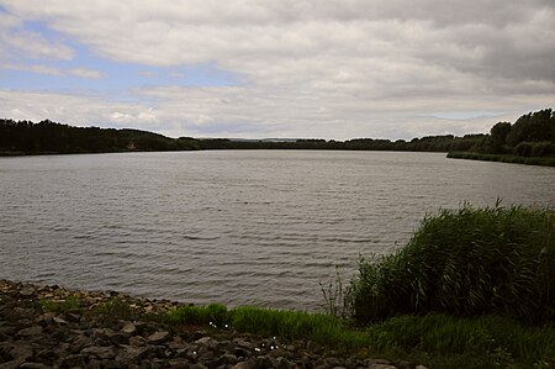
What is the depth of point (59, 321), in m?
10.06
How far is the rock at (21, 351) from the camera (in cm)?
756.1
